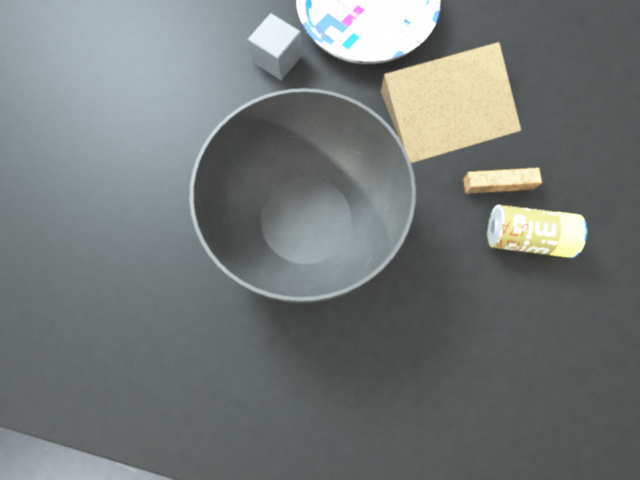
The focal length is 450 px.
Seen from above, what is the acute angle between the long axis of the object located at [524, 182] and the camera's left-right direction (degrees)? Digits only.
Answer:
4
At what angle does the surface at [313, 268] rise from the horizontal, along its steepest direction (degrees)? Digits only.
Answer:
37
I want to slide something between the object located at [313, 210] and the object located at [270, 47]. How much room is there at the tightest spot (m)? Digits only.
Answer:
0.065
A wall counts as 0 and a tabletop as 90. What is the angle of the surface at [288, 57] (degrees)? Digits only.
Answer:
0
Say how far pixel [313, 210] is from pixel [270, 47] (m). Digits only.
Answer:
0.141
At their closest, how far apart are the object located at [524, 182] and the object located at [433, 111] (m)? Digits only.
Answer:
0.027
